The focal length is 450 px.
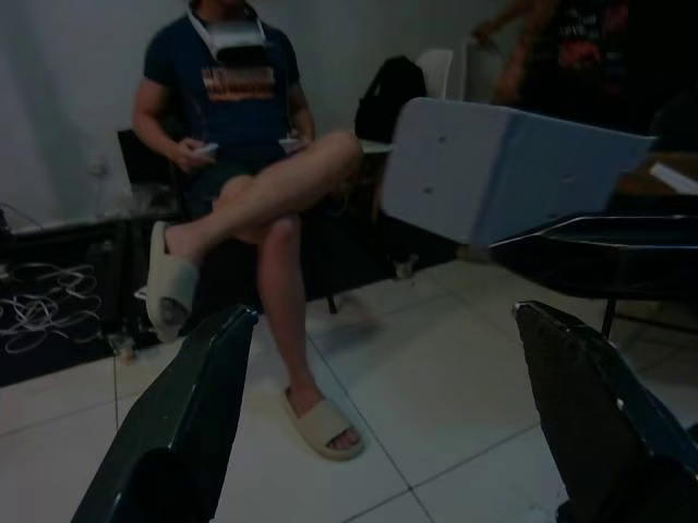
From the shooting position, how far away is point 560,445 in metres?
0.086

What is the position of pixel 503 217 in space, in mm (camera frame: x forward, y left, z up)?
(143, -47, 13)

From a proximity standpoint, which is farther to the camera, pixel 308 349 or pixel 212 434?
pixel 308 349

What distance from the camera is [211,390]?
0.079 m

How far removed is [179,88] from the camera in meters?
1.205

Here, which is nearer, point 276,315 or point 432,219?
point 432,219

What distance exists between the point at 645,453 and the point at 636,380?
0.045 ft

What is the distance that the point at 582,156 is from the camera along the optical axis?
134mm

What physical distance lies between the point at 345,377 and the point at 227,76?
2.801ft

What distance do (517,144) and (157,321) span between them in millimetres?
776

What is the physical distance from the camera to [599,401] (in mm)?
74

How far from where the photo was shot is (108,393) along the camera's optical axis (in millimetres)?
1132

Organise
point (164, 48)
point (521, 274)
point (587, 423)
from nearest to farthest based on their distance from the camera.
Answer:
point (587, 423) → point (521, 274) → point (164, 48)

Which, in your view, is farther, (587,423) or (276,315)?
(276,315)

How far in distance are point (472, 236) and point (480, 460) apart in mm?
975

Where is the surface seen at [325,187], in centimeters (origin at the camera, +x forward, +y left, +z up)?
(95.0, 6.3, 15.1)

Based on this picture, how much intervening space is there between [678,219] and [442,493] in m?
0.931

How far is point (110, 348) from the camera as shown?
1271mm

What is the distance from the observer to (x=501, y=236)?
0.145 metres

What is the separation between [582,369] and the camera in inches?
3.12

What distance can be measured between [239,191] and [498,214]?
0.845 meters

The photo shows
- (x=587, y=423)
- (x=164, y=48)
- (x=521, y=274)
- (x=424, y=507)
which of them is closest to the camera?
(x=587, y=423)

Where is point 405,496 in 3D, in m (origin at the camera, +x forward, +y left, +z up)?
(0.903, -0.101, -0.481)
